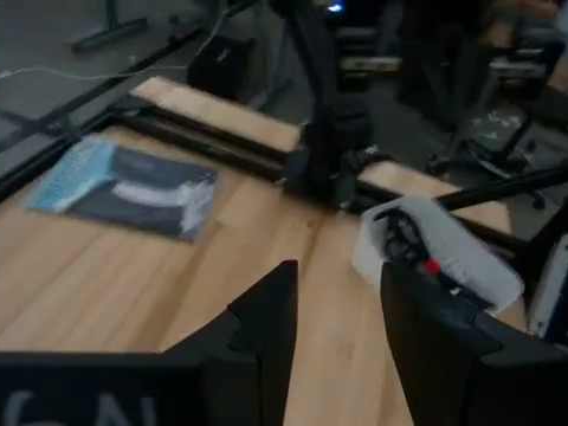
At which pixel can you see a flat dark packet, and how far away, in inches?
(128, 188), 22.2 inches
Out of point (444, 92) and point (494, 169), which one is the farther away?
point (494, 169)
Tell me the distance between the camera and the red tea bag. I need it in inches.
I'd need a view that shows the red tea bag, and this one doesn't.
